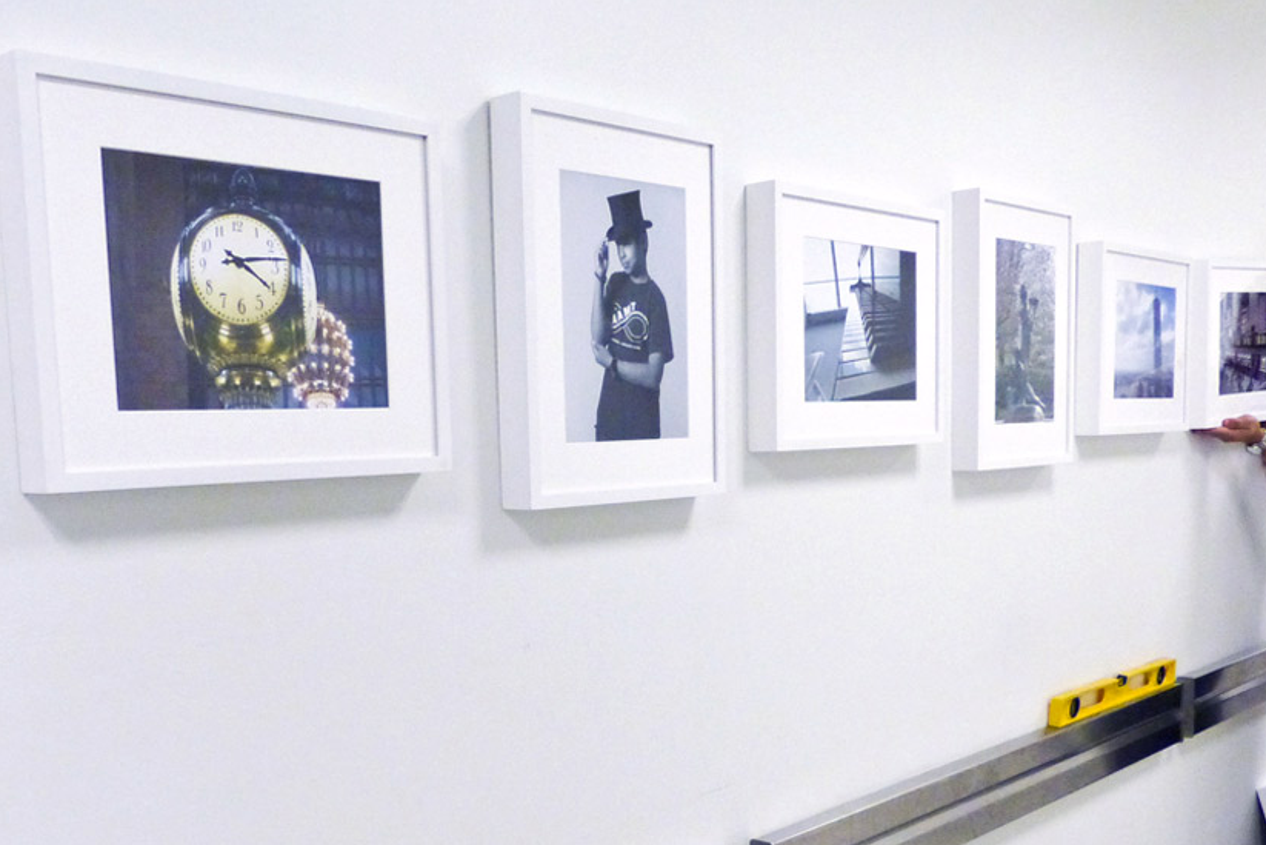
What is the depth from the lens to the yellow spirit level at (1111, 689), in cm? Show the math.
Edge pixels: (1046, 716), (1175, 671)
Physical size parallel to the image plane ≈ 29.0 cm
Size in the image = √((1175 - 1046)² + (716 - 671)²) = 137 px
Focal length ≈ 1110 px
Distance from the camera = focal length · physical size / size in the image = 1110 · 29.0 / 137 = 235.0 cm
